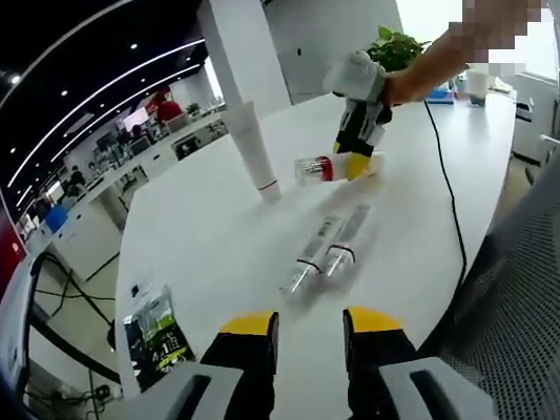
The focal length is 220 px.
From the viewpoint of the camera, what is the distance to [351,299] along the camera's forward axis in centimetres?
20.0

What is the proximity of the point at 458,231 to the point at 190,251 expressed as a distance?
40.1 centimetres

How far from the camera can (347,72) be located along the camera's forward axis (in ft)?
0.831

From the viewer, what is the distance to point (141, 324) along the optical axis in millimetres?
247

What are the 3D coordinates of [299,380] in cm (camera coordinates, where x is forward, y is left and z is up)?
(15.0, -1.2, -14.8)

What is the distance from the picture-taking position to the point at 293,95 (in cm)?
336.3

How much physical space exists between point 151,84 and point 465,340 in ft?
20.289

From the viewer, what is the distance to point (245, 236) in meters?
0.337

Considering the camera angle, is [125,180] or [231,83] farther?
[125,180]

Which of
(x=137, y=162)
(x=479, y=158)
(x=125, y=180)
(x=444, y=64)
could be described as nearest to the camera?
(x=444, y=64)

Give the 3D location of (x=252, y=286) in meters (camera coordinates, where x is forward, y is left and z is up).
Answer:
(0.256, 0.034, -0.091)

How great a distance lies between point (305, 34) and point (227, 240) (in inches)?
132.22

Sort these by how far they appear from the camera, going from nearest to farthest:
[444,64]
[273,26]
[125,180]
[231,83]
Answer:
[444,64]
[231,83]
[273,26]
[125,180]

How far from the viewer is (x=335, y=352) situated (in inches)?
6.37

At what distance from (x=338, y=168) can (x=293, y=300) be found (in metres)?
0.203

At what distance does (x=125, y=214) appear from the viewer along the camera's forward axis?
2.833 m

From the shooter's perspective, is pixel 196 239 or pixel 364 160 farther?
pixel 196 239

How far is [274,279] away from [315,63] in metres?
3.319

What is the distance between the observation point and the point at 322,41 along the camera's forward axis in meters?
2.362

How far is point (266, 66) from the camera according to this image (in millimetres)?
2438

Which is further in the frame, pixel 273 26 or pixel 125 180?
pixel 125 180

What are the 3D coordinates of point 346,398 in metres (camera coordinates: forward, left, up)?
(0.124, -0.047, -0.152)

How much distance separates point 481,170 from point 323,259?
33.9 cm
